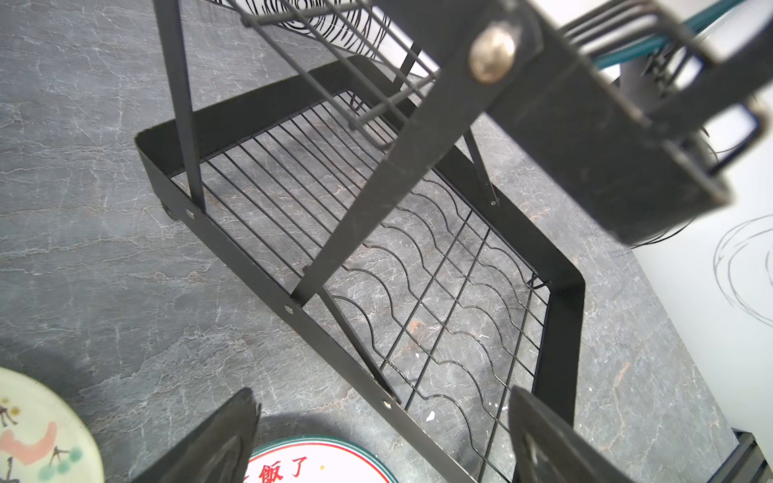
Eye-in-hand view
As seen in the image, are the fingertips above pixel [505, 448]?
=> yes
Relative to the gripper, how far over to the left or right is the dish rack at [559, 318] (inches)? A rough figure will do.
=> right: 9 inches
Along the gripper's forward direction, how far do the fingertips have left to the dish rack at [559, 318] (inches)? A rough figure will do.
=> 8 inches
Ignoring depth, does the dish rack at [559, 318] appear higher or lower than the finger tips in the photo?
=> higher
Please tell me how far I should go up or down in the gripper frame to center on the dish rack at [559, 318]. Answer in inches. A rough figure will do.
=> down: 6 inches
